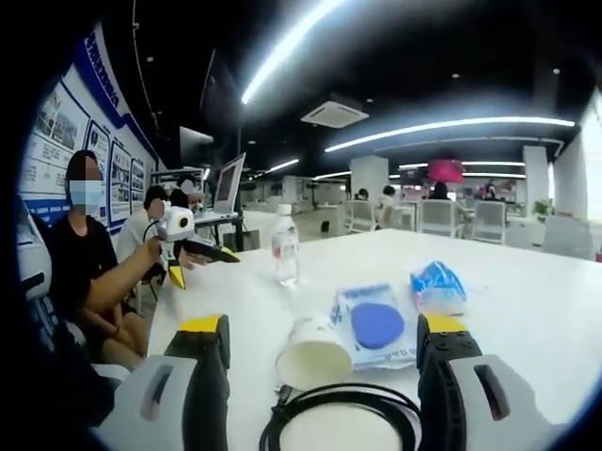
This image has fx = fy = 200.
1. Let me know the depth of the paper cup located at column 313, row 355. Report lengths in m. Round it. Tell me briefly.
It's 0.15 m away.
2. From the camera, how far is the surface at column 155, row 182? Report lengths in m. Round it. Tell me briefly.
Depth: 3.61 m.
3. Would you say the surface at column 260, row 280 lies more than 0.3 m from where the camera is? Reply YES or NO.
YES
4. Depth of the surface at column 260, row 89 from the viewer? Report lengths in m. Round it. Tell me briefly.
Estimated at 2.39 m.
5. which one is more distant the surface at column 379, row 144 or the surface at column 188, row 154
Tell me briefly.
The surface at column 379, row 144 is more distant.
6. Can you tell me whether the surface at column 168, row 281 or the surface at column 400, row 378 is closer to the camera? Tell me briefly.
Pretty sure it's the surface at column 400, row 378.
